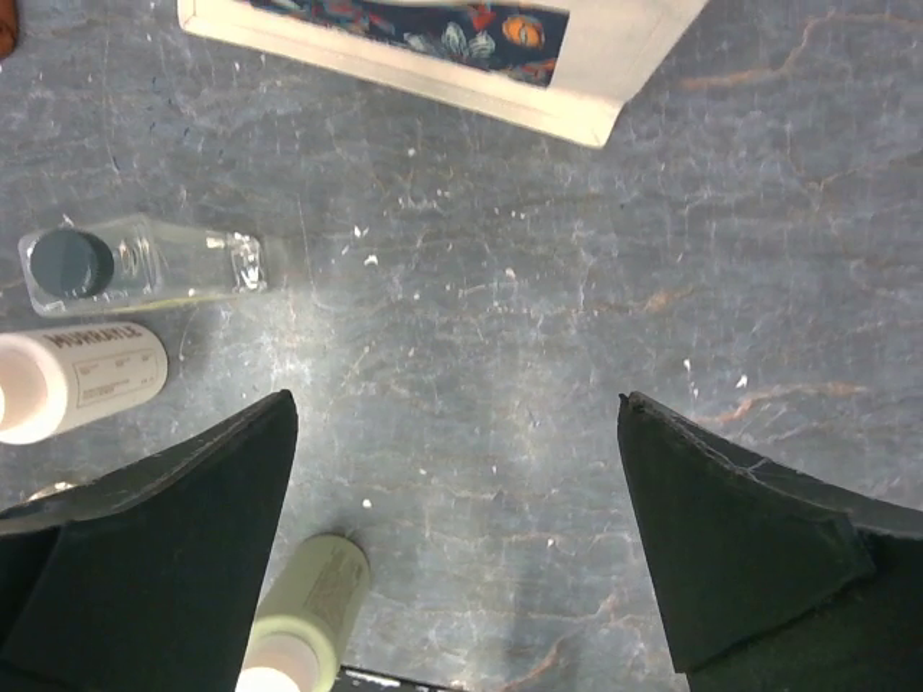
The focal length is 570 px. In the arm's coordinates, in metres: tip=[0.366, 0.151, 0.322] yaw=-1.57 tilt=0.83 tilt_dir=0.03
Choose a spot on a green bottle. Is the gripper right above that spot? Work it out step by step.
Green bottle: at (306, 616)
Where the gripper would land: (469, 347)
Error right in the image ≈ -0.104 m
Error up in the image ≈ -0.169 m
Image right, in the arm's axes = (cos(yaw), sin(yaw)) = (cos(-1.57), sin(-1.57)) = (0.001, -1.000)
Image up, in the arm's axes = (-sin(yaw), cos(yaw)) = (1.000, 0.001)
Move = error right · image right + error up · image up = -0.104 · (0.001, -1.000) + (-0.169) · (1.000, 0.001) = (-0.169, 0.104) m
New position = tip + move = (0.366, 0.151) + (-0.169, 0.104) = (0.197, 0.255) m
Length of the move = √((-0.169)² + 0.104²) = 0.198 m
Lined up (within 0.02 m)? 0.198 ≥ 0.02, so no
